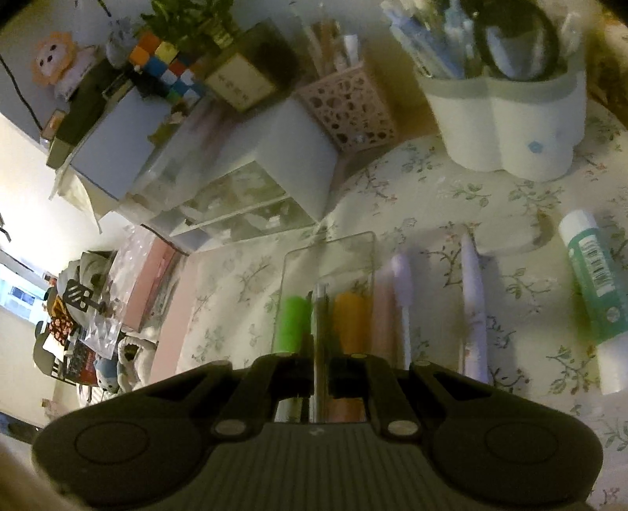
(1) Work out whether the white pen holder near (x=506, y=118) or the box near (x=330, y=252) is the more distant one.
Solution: box
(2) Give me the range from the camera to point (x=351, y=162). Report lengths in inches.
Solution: 11.6
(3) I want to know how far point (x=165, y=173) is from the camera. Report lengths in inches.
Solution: 8.9
